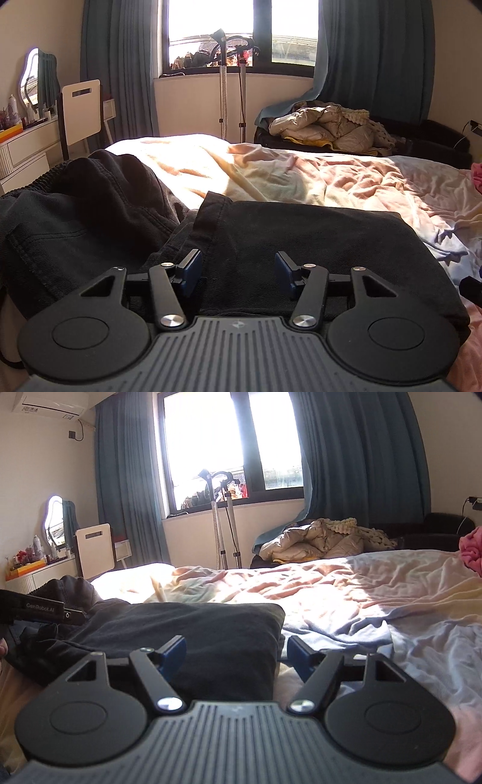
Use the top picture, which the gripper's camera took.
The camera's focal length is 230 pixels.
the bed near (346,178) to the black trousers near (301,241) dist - 12.6 inches.
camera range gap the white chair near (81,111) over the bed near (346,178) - 19.7 inches.
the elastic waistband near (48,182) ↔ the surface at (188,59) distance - 71.8 inches.
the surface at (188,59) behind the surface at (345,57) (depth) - 13.1 inches.
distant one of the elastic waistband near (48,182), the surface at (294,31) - The surface at (294,31).
